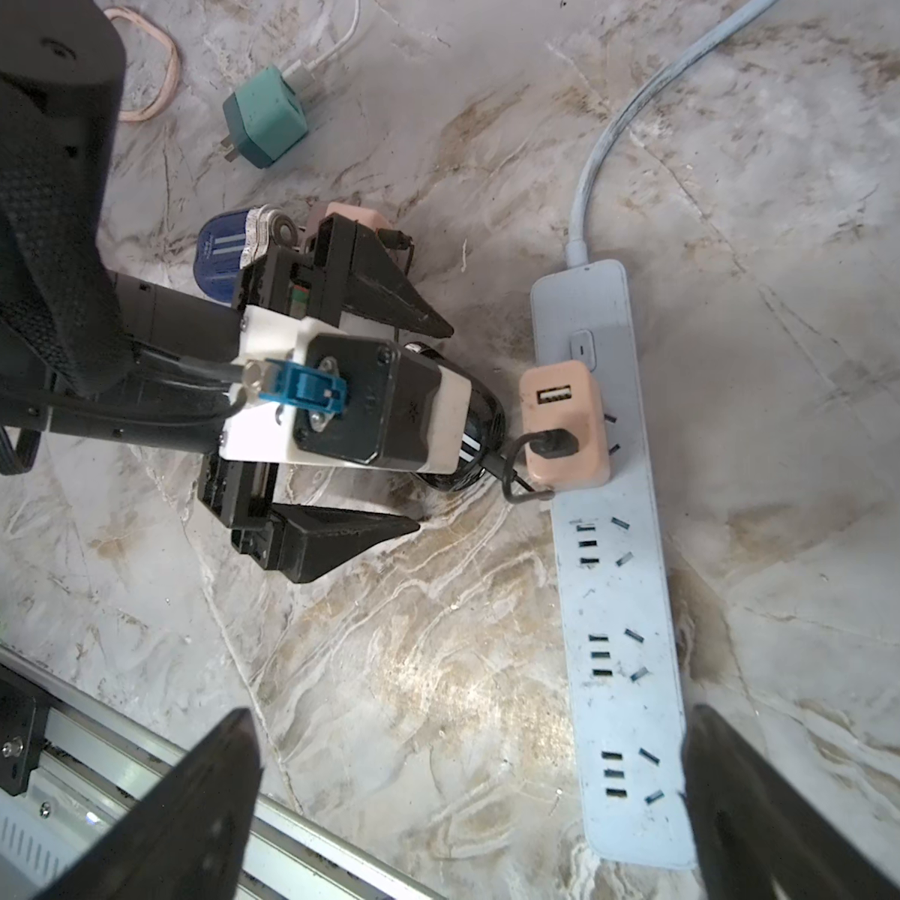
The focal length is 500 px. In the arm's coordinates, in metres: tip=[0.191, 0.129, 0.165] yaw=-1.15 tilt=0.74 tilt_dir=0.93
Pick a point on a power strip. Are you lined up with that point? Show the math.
Power strip: pixel (612, 625)
Going straight down, the gripper lands at: (597, 630)
Offset right in the picture ≈ 0.006 m
Offset up in the picture ≈ 0.002 m
Picture right, in the arm's axes = (cos(yaw), sin(yaw)) = (cos(-1.15), sin(-1.15)) = (0.408, -0.913)
Picture up, in the arm's axes = (-sin(yaw), cos(yaw)) = (0.913, 0.408)
Move = offset right * picture right + offset up * picture up = 0.006 * (0.408, -0.913) + 0.002 * (0.913, 0.408) = (0.004, -0.005) m
New position = tip + move = (0.191, 0.129) + (0.004, -0.005) = (0.195, 0.124) m
Distance to move = sqrt(0.004^2 + (-0.005)^2) = 0.006 m
Lined up (within 0.02 m)? 0.006 < 0.02, so yes
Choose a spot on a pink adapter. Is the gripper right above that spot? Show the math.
Pink adapter: pixel (565, 421)
Going straight down, the gripper lands at: (597, 630)
Offset right in the picture ≈ 0.000 m
Offset up in the picture ≈ 0.072 m
Picture right, in the arm's axes = (cos(yaw), sin(yaw)) = (cos(-1.15), sin(-1.15)) = (0.408, -0.913)
Picture up, in the arm's axes = (-sin(yaw), cos(yaw)) = (0.913, 0.408)
Move = offset right * picture right + offset up * picture up = 0.000 * (0.408, -0.913) + 0.072 * (0.913, 0.408) = (0.066, 0.029) m
New position = tip + move = (0.191, 0.129) + (0.066, 0.029) = (0.257, 0.158) m
Distance to move = sqrt(0.066^2 + 0.029^2) = 0.072 m
Lined up (within 0.02 m)? 0.072 >= 0.02, so no
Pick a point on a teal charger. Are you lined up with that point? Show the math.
Teal charger: pixel (265, 115)
Going straight down, the gripper lands at: (597, 630)
Offset right in the picture ≈ -0.201 m
Offset up in the picture ≈ 0.283 m
Picture right, in the arm's axes = (cos(yaw), sin(yaw)) = (cos(-1.15), sin(-1.15)) = (0.408, -0.913)
Picture up, in the arm's axes = (-sin(yaw), cos(yaw)) = (0.913, 0.408)
Move = offset right * picture right + offset up * picture up = -0.201 * (0.408, -0.913) + 0.283 * (0.913, 0.408) = (0.176, 0.299) m
New position = tip + move = (0.191, 0.129) + (0.176, 0.299) = (0.367, 0.428) m
Distance to move = sqrt(0.176^2 + 0.299^2) = 0.347 m
Lined up (within 0.02 m)? 0.347 >= 0.02, so no
